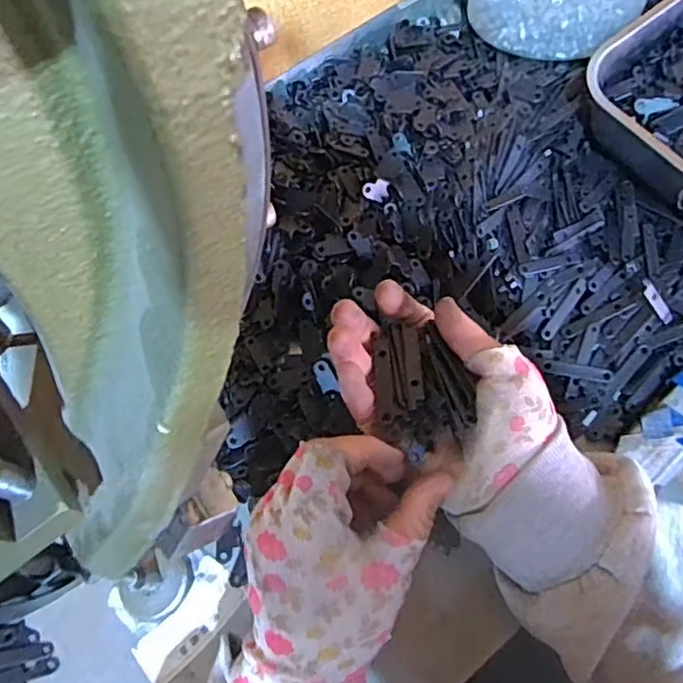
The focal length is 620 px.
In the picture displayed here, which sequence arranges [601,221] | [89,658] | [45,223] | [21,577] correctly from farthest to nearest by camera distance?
1. [601,221]
2. [89,658]
3. [21,577]
4. [45,223]

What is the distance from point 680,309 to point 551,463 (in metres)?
0.172

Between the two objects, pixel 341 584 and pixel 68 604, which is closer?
pixel 341 584

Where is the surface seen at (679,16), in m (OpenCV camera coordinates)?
(0.254, -0.244, 0.452)

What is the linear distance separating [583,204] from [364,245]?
0.159 m

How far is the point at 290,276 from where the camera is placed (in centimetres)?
42.5

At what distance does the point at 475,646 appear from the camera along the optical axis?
13.65 inches

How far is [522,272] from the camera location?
0.407 metres

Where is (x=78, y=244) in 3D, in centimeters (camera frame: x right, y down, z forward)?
(-5.5, -2.0, 13.3)

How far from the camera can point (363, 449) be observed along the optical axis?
0.284 metres

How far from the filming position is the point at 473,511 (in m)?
0.304

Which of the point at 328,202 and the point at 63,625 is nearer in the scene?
the point at 63,625

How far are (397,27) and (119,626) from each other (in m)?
0.490

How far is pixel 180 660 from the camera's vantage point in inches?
14.12

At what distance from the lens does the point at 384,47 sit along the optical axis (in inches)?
19.82

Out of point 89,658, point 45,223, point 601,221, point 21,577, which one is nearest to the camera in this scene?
point 45,223

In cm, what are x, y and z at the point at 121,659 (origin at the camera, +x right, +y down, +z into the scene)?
(-12.6, 18.2, 36.2)

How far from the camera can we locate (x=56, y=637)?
0.372 m

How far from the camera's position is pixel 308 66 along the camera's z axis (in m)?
0.497

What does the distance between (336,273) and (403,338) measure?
0.110 metres

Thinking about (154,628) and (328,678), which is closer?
(328,678)

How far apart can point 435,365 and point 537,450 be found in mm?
66

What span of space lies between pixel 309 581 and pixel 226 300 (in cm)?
17.1
